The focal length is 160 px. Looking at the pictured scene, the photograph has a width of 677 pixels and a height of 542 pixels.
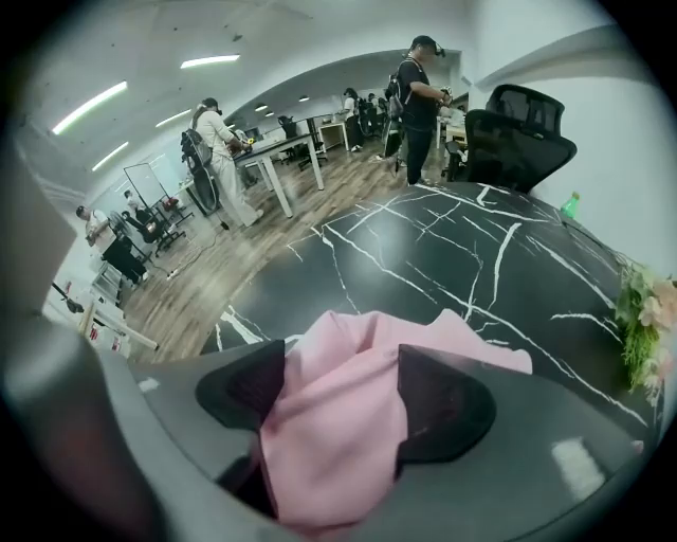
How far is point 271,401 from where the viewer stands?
2.71 inches

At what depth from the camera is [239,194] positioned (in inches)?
62.89

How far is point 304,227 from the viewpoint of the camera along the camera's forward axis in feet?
5.145

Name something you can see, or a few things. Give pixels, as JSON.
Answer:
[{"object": "office chair", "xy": [517, 131]}]

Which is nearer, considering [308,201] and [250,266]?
[250,266]

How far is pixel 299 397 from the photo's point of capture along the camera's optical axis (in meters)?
0.082

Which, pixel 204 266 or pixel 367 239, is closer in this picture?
pixel 367 239

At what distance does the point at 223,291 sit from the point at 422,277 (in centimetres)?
154.6

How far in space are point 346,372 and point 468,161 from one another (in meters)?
1.050

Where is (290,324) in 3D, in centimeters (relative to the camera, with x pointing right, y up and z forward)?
(-5.0, -5.6, 14.5)

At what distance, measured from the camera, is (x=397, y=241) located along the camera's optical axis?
190 millimetres

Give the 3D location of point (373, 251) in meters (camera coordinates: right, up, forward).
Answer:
(0.037, 0.017, 0.187)

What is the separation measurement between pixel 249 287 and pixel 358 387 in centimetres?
17.1

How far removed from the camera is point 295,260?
20.1 centimetres

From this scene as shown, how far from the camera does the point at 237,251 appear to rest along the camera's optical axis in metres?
1.544

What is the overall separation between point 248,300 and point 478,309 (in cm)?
24.5

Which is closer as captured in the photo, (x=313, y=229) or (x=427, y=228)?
(x=427, y=228)

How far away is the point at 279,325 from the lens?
5.74 inches
